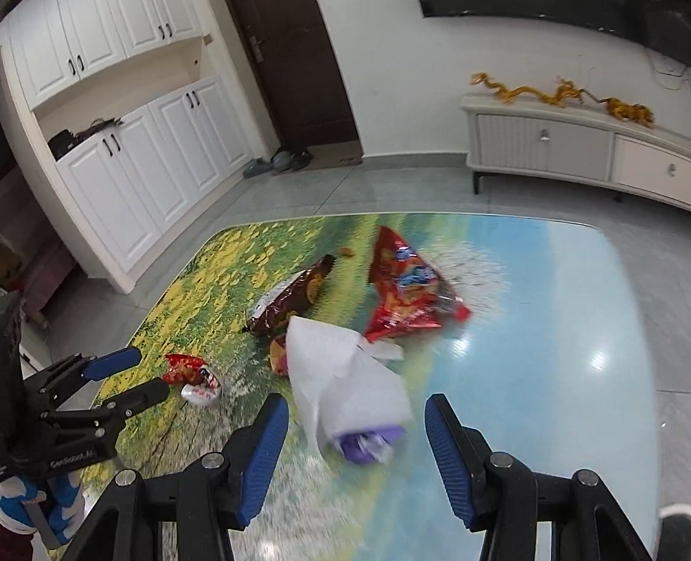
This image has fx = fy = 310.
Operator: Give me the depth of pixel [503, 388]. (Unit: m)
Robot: Maybe 0.182 m.
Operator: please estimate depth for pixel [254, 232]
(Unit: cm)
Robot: The camera is 45.4 cm from pixel [254, 232].
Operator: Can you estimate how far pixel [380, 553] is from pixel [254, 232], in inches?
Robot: About 16.9 in.
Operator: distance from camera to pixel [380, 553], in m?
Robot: Depth: 0.125 m.
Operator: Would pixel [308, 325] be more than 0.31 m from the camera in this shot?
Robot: Nope.
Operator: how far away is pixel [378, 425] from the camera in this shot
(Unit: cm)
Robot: Looks like 15.7 cm.
